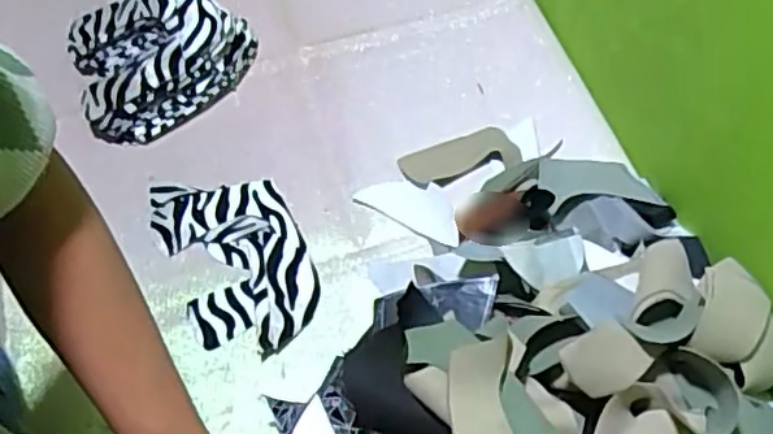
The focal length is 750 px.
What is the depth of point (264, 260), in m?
0.69
